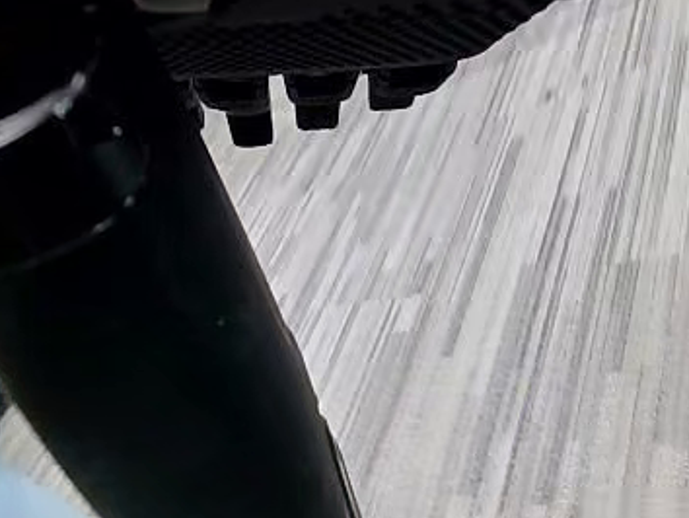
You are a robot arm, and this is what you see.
Checking pixel 72,472 against pixel 384,285, the farther from the camera turns out to be pixel 384,285.
The camera is separated from pixel 594,41 by 45.9 inches.
The camera is separated from pixel 442,207 by 43.9 inches.
From where the picture was taken, pixel 398,100 is about 4.8 inches away.
